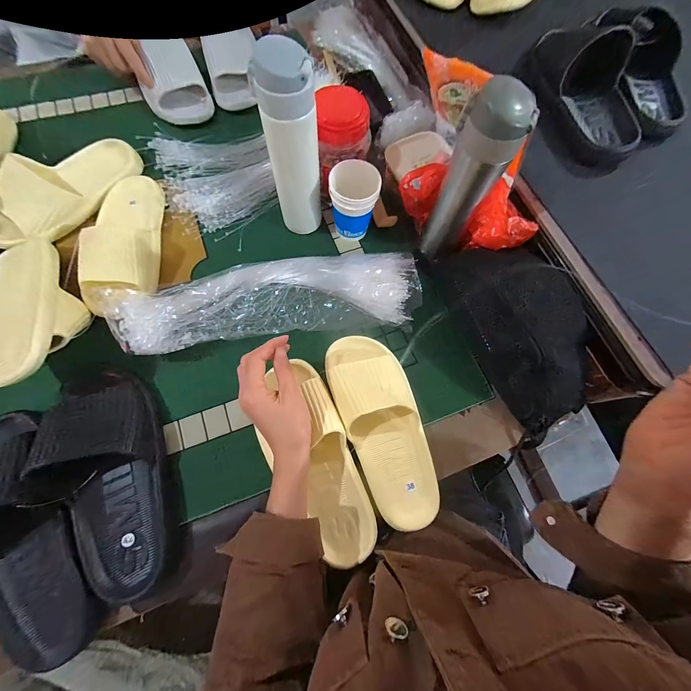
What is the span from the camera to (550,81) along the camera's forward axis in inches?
17.15

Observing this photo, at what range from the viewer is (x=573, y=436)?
1074 millimetres

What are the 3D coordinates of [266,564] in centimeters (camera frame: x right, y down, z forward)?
(-7.1, 19.6, 26.2)

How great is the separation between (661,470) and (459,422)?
0.227 metres

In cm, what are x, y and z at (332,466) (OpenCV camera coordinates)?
(-1.7, 15.0, 36.2)

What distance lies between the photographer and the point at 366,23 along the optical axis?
633 millimetres

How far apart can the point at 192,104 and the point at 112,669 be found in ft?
3.063

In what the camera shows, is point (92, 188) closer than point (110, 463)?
No

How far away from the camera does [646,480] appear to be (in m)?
0.200

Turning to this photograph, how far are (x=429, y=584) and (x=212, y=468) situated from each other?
28.4 centimetres

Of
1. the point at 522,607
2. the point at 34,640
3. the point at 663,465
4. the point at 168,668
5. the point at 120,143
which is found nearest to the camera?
the point at 663,465

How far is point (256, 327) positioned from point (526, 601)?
15.85 inches

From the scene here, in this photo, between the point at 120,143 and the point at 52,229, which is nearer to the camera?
the point at 52,229

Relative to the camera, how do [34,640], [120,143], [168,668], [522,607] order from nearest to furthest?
[522,607] → [34,640] → [168,668] → [120,143]

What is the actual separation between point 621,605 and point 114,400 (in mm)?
536

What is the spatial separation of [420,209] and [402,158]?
0.387 ft

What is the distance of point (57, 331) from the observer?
344mm

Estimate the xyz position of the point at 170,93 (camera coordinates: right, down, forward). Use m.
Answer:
(-0.328, -0.473, 0.549)

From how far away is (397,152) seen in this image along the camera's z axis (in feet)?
1.528

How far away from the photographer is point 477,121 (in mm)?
296

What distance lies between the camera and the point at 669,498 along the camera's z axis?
18.7 cm

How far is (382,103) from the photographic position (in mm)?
590

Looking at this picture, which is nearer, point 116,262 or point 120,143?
point 116,262
